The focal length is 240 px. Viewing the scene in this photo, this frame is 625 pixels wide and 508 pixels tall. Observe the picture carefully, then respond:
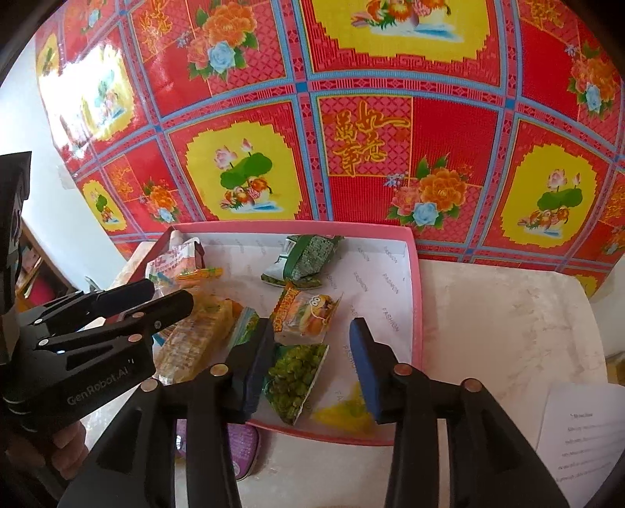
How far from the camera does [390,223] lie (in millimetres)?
206

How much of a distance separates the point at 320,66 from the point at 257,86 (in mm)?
48

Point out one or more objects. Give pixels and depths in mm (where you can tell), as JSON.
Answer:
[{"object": "rice cracker bar", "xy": [195, 344], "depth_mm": 150}, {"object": "green pea pack", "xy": [297, 375], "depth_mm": 136}, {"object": "burger gummy pack", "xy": [309, 316], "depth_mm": 165}, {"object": "printed sheet", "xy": [578, 434]}, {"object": "pink-rimmed box", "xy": [416, 297], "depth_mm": 159}, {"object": "pale marble-look table", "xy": [500, 320], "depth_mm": 154}]

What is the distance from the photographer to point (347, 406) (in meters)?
0.138

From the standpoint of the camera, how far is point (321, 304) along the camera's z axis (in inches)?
6.67

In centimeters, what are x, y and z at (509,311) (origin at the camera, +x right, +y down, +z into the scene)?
(17.4, 4.4, 15.6)

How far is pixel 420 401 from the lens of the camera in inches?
2.31

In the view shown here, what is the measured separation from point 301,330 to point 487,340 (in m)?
0.148

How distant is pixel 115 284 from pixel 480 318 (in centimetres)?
43.3

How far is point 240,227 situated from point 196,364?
0.153 metres

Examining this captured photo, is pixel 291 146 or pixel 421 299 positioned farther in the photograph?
pixel 291 146

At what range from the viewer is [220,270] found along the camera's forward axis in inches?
8.45

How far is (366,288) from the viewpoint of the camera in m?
0.199

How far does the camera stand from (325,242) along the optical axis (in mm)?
207

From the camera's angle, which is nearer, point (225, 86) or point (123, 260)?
point (225, 86)

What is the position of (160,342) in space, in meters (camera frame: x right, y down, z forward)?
(-0.139, 0.073, 0.179)

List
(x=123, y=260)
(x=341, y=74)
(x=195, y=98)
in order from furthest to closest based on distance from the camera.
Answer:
(x=123, y=260), (x=195, y=98), (x=341, y=74)

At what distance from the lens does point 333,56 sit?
0.113 meters
